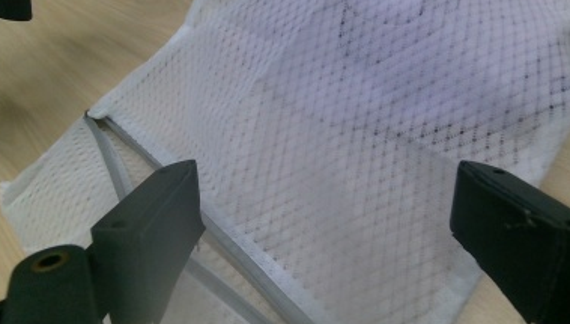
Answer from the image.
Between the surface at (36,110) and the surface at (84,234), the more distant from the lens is the surface at (36,110).
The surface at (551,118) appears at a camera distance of 145 mm.
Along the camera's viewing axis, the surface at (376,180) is 164 mm out.
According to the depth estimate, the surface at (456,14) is 168 mm from the camera.
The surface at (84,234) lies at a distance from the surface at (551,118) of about 255 mm.
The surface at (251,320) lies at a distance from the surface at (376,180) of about 90 mm.
